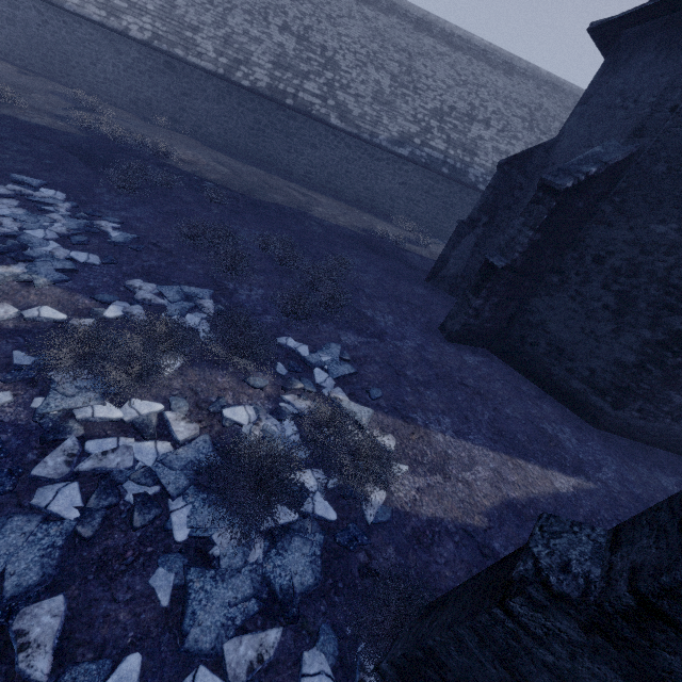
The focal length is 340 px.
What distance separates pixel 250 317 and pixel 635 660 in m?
5.82

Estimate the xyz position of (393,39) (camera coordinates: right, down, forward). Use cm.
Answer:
(275, -1567, 1775)

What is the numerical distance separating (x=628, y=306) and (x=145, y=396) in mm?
9124

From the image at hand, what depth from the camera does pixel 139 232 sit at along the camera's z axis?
767 centimetres

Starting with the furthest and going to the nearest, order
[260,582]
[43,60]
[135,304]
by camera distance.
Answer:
[43,60]
[135,304]
[260,582]

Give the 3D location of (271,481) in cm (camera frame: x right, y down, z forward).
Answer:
(-79, 159, 388)

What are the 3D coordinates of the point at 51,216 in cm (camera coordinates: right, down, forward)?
(-576, -247, 679)

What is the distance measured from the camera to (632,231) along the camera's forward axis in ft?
22.6

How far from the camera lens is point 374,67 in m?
17.0

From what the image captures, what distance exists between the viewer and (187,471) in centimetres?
380

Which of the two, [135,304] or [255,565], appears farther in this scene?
[135,304]

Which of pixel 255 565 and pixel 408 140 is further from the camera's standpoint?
pixel 408 140

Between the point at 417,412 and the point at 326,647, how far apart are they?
374 centimetres

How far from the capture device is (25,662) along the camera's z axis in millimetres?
2389

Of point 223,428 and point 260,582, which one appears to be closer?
point 260,582

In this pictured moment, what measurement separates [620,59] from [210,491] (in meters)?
11.8

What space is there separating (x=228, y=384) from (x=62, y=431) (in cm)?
198

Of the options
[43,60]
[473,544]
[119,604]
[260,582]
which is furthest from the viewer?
[43,60]

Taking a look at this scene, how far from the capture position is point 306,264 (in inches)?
342

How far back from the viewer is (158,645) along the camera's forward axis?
274 cm

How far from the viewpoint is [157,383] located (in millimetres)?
4695

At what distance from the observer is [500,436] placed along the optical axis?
256 inches

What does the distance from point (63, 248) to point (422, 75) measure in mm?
19049
